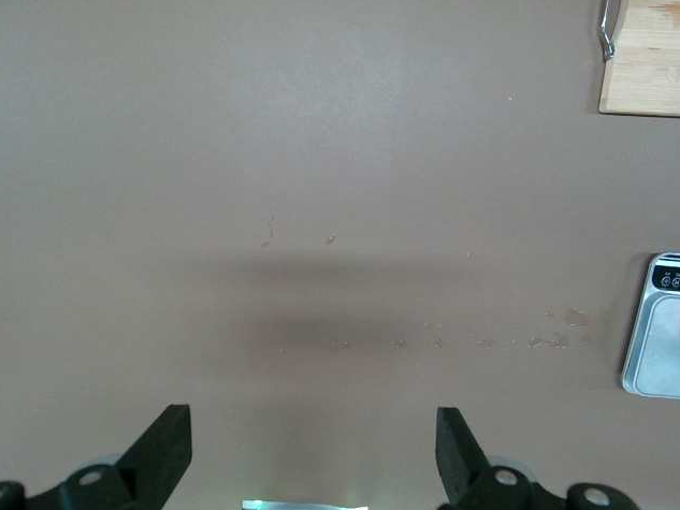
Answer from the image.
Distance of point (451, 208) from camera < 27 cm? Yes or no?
no
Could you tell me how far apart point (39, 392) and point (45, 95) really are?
Measured in 3D, the distance from point (39, 392) to point (45, 95) is 41.3 cm.
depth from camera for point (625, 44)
Point (625, 44) has a depth from the camera of 49.4 cm.
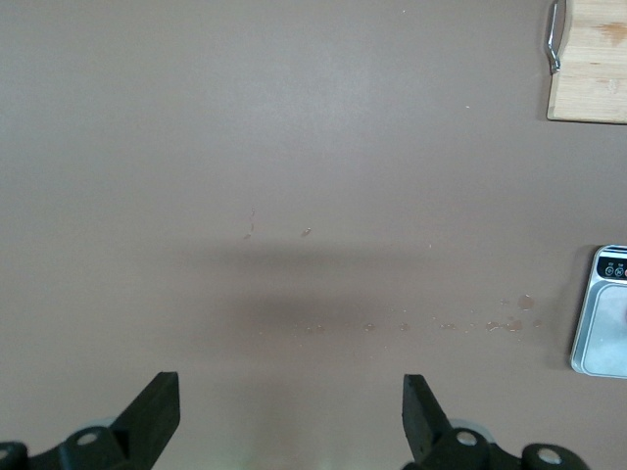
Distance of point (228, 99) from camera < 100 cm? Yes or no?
yes
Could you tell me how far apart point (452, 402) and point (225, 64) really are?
Measured in 3D, the distance from point (452, 402) to point (225, 64) is 61.4 cm.
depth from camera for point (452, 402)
Point (452, 402) has a depth from the camera of 60.9 cm.
